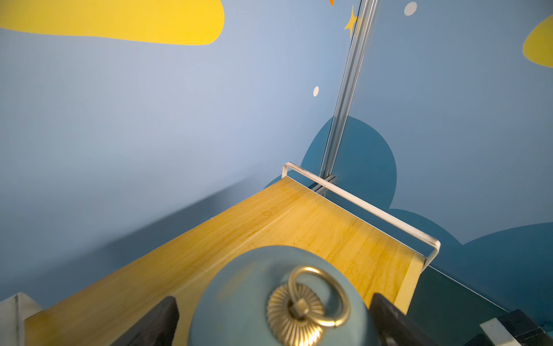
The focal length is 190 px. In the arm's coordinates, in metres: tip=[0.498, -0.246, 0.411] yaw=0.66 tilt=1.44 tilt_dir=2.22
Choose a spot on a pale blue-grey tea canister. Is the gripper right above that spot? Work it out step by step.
Pale blue-grey tea canister: pixel (239, 299)
Going straight down, the gripper lands at: (273, 298)
Offset right in the picture ~ -0.015 m
Offset up in the picture ~ -0.008 m
Picture right, in the arm's axes = (cos(yaw), sin(yaw)) = (cos(0.66), sin(0.66)) = (0.790, 0.613)
Picture up, in the arm's axes = (-sin(yaw), cos(yaw)) = (-0.613, 0.790)
Move = offset right * picture right + offset up * picture up = -0.015 * (0.790, 0.613) + (-0.008) * (-0.613, 0.790) = (-0.007, -0.016) m
Target = tip + move = (0.498, -0.246) + (-0.007, -0.016) = (0.491, -0.262) m
Length of the move = sqrt((-0.007)**2 + (-0.016)**2) = 0.017 m
Lined up (within 0.02 m)? 0.017 < 0.02, so yes
